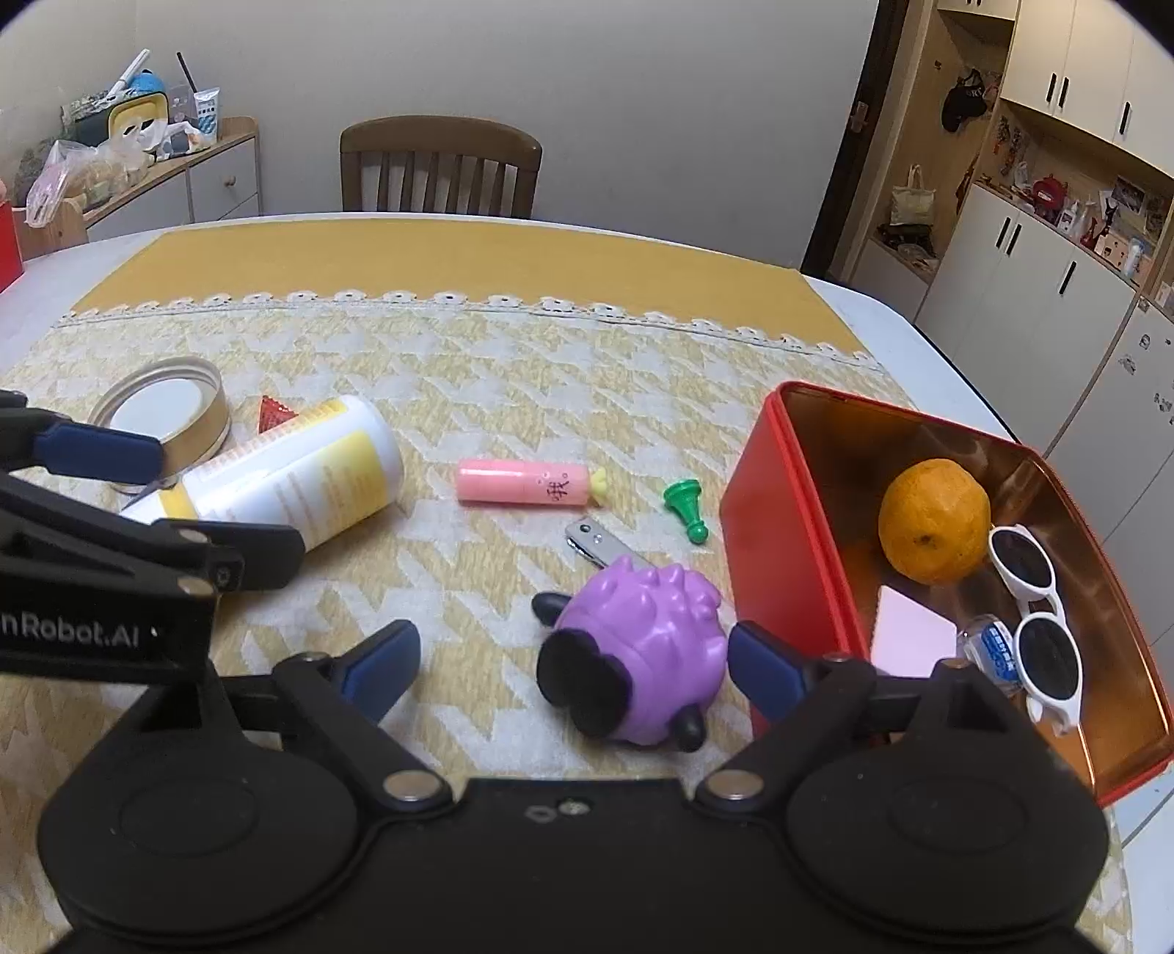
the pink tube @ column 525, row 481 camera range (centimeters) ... 21
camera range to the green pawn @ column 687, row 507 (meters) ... 0.22
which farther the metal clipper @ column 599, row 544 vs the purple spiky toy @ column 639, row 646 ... metal clipper
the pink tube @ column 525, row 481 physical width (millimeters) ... 18
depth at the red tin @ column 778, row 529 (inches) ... 7
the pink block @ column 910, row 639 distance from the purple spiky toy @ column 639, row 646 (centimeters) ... 13
